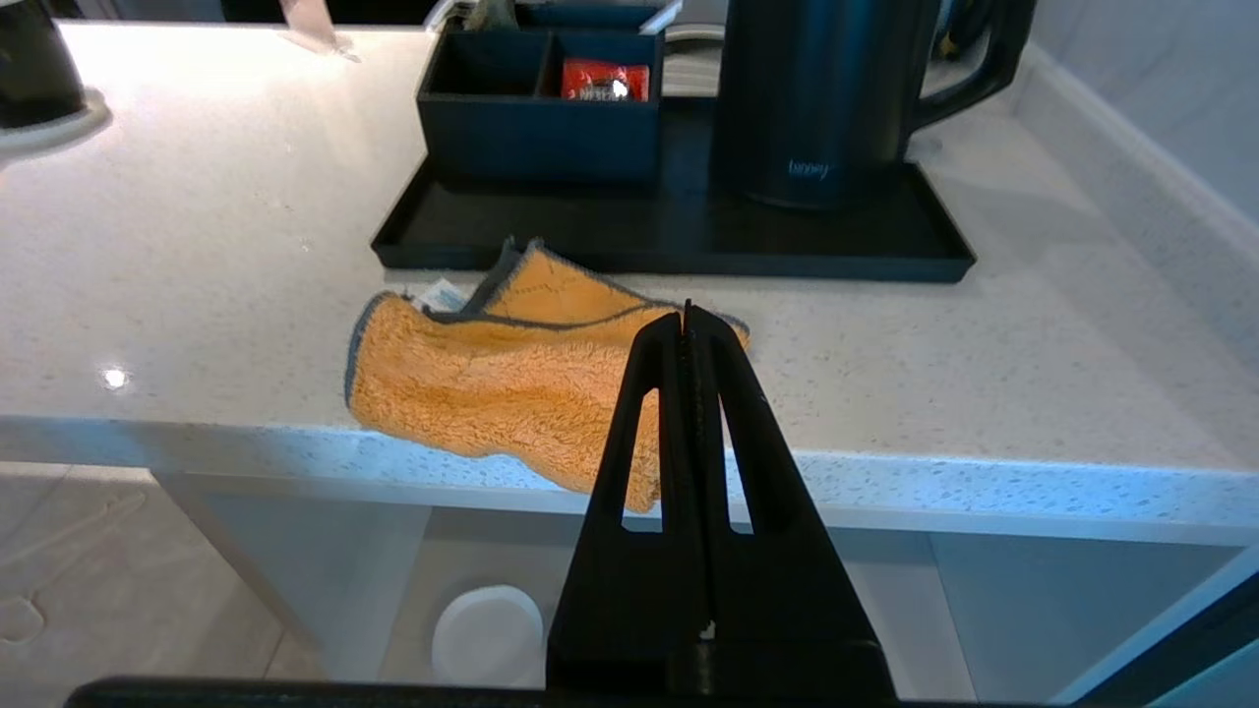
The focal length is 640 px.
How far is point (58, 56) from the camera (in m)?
0.517
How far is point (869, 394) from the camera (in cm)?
31.5
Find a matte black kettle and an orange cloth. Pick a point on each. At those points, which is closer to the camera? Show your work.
Matte black kettle: pixel (815, 97), depth ≈ 38.5 cm
Orange cloth: pixel (492, 383), depth ≈ 27.7 cm
Depths: 27.7 < 38.5
Answer: orange cloth
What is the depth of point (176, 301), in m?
0.365
